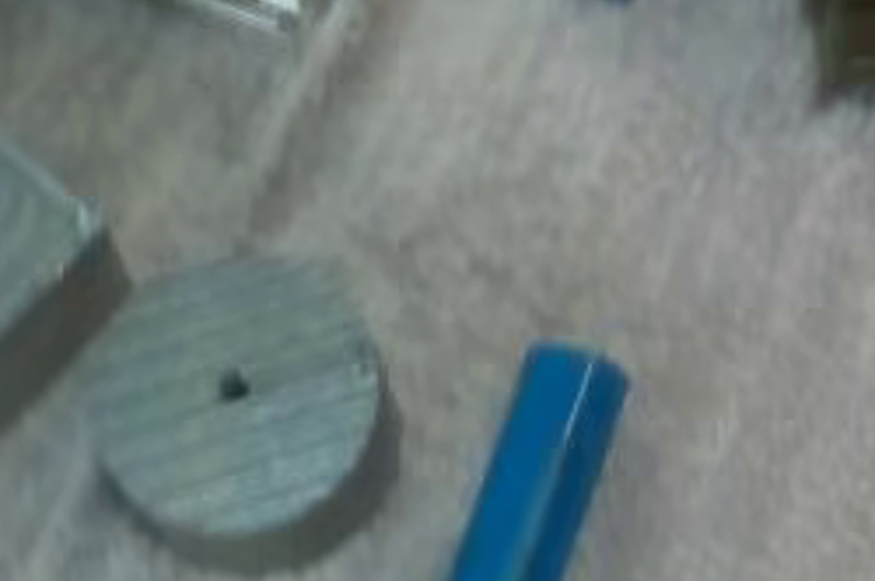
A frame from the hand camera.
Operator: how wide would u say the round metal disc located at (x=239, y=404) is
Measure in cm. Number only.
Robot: 4.8
